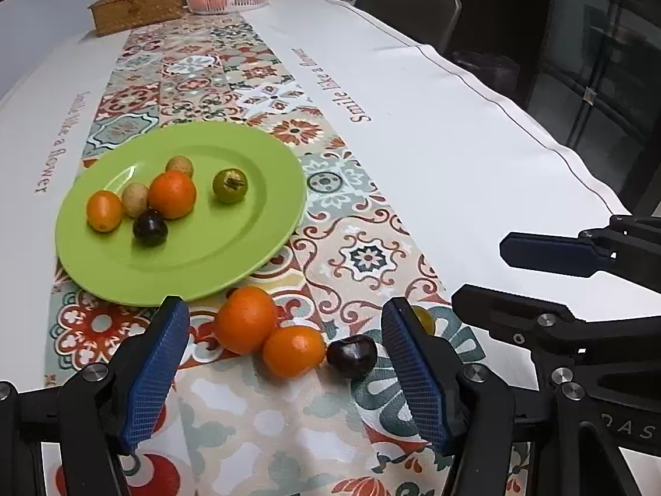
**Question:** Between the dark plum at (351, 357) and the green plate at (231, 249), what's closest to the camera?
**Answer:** dark plum

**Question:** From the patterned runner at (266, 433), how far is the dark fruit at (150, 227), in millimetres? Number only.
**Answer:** 165

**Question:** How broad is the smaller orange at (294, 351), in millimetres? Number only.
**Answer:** 35

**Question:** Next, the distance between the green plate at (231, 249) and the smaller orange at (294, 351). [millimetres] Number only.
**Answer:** 94

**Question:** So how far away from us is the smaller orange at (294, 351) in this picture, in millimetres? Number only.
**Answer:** 182

